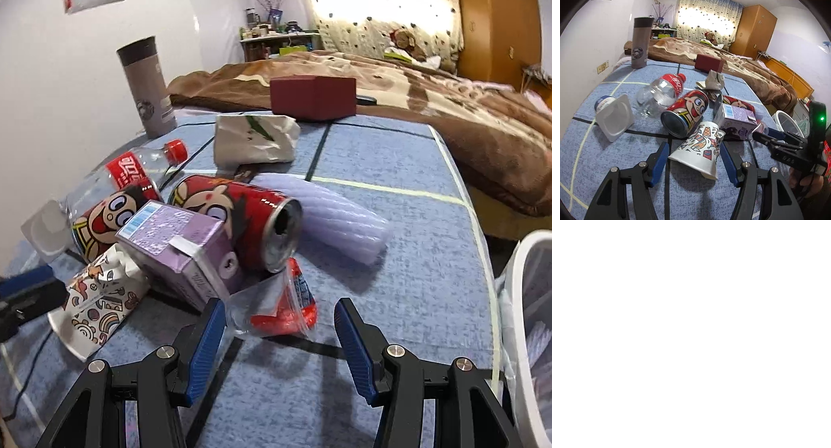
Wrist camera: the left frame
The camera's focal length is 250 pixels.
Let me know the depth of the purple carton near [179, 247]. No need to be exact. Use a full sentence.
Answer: The purple carton near [179, 247] sits 11 centimeters from the camera.
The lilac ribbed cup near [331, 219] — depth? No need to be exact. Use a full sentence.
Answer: From where the picture was taken, the lilac ribbed cup near [331, 219] is about 15 centimeters away.
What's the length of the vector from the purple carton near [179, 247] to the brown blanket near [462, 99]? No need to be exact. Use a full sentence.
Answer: The Euclidean distance from the purple carton near [179, 247] to the brown blanket near [462, 99] measures 108 centimeters.
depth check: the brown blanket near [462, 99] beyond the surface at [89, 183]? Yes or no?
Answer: Yes.
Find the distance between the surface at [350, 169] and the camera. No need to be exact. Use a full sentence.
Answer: In camera coordinates, the surface at [350, 169] has a depth of 24 centimeters.
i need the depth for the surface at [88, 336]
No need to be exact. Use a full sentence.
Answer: Measured from the camera, the surface at [88, 336] is 12 centimeters away.
